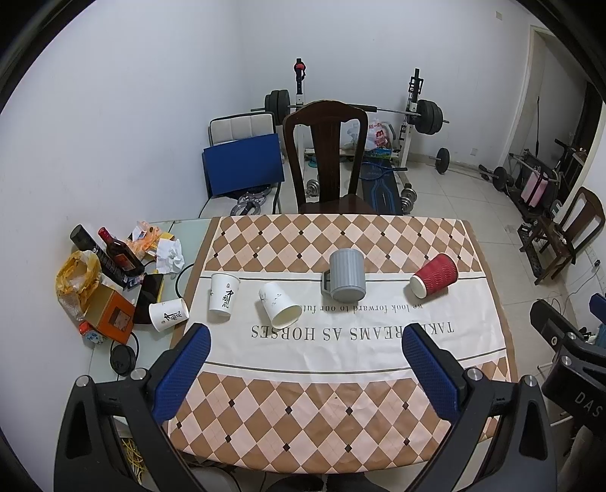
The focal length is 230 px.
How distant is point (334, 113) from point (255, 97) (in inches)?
52.76

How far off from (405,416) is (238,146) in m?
1.371

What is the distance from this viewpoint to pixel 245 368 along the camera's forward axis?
0.446 metres

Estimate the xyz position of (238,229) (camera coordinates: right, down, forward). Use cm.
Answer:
(-20.3, -8.4, 69.3)

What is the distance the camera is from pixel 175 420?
36.1 centimetres

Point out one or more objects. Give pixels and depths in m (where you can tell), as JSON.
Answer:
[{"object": "orange box", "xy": [110, 312], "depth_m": 0.414}, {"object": "white paper cup", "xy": [278, 304], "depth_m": 0.466}, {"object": "glass side table", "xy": [181, 231]}, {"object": "grey ribbed mug", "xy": [346, 275], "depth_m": 0.492}, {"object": "red ribbed paper cup", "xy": [433, 275], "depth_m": 0.487}, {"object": "dark wooden chair", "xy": [327, 159], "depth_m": 1.080}]

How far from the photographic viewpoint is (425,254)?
605 mm

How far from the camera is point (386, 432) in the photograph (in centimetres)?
34.5

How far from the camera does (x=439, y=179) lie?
208.2 centimetres

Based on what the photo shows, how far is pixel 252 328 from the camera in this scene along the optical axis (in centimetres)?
50.3

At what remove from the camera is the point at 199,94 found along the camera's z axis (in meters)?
0.951

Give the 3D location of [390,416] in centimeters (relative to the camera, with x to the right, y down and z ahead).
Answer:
(17.3, 32.3, 36.5)

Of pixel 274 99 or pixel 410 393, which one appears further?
pixel 274 99

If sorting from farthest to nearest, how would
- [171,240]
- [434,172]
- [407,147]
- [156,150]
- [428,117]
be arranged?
[434,172]
[407,147]
[428,117]
[156,150]
[171,240]

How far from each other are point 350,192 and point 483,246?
1.269 metres

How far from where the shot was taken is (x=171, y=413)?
6.7cm

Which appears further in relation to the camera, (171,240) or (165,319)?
(171,240)

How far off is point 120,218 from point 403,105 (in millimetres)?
2392
